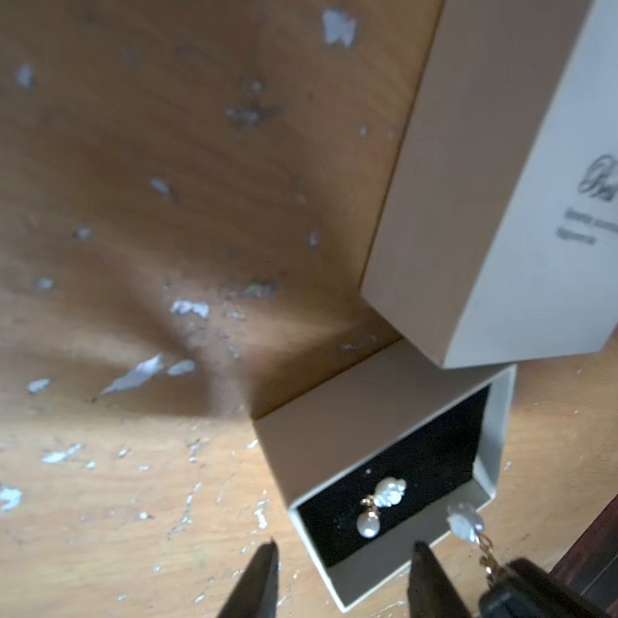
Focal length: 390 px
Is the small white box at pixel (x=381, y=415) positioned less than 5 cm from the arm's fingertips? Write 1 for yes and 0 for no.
1

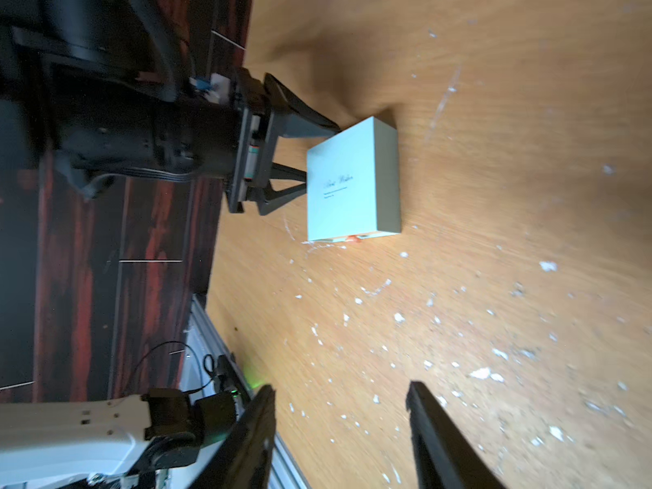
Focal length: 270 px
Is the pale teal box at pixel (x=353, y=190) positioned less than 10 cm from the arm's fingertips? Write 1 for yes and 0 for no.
0

